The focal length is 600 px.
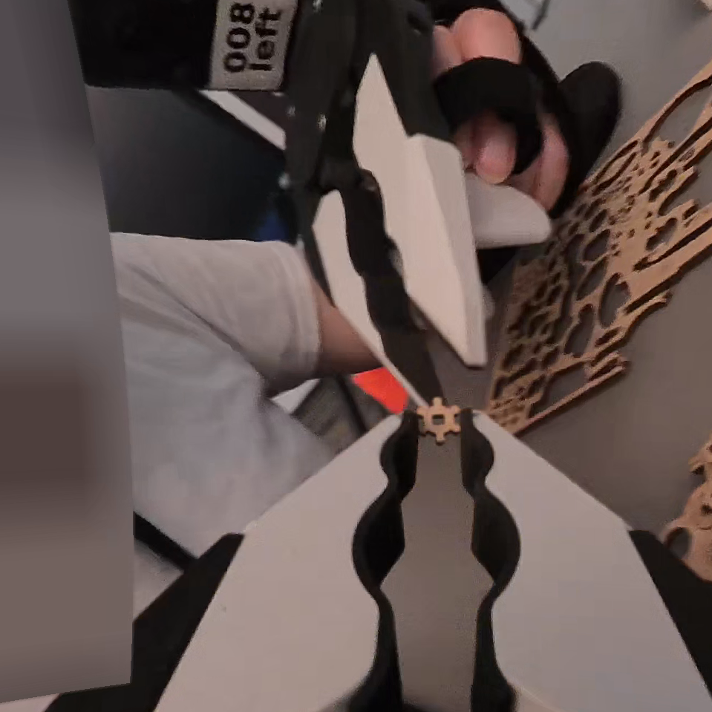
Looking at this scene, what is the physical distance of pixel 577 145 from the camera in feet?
1.109

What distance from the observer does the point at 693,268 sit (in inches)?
8.68

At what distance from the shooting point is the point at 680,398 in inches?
7.45

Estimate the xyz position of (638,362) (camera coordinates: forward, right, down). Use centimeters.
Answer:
(22.0, 10.9, 0.4)

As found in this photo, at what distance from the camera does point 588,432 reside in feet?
0.740

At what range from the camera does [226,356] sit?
0.438 metres

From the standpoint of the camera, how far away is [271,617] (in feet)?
0.253

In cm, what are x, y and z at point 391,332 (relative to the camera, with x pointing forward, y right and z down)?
(18.8, 1.2, -0.5)

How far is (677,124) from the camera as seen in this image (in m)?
0.295

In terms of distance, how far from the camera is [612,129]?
0.361 metres

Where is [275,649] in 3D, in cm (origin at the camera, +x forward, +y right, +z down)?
(7.2, -1.0, 3.8)

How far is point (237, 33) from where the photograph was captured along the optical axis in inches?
9.63
